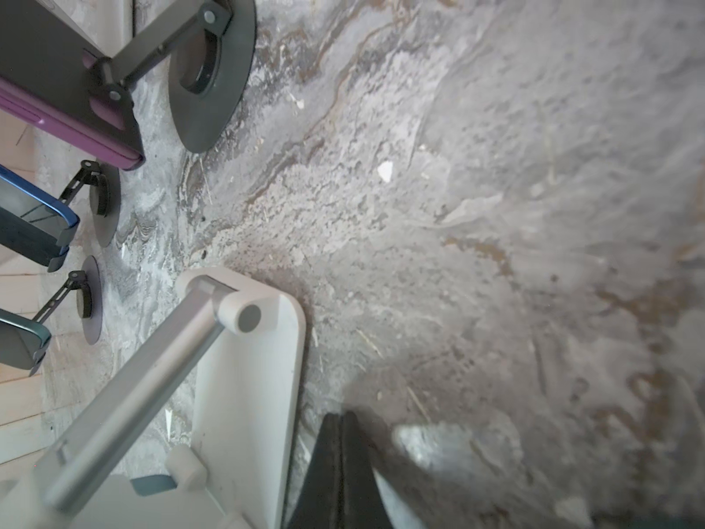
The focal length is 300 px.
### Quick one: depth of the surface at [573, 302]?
64 mm from the camera.

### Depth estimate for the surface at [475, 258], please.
That's 75 mm.

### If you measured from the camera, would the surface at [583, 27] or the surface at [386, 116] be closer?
The surface at [583, 27] is nearer the lens.

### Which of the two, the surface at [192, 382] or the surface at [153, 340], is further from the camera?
It's the surface at [192, 382].

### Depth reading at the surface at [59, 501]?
It's 79 mm away.

